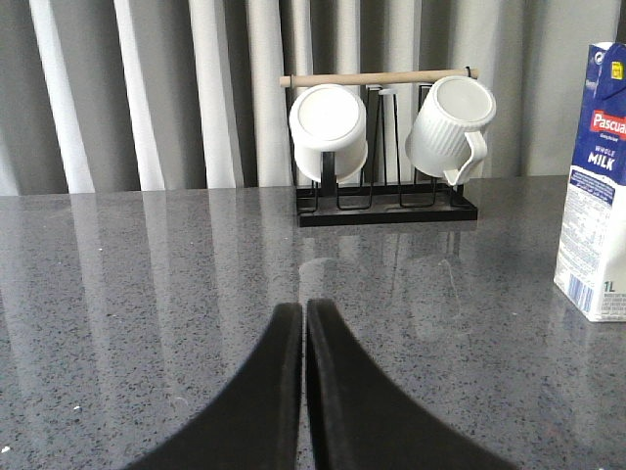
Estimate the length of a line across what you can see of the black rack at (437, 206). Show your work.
Real size ≈ 16.4 cm
Edge pixels: (380, 87), (386, 223)
Size in pixels = √((386 − 380)² + (223 − 87)²) = 136 px
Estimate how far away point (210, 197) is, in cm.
72.7
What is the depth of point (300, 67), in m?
0.691
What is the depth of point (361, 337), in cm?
36.9
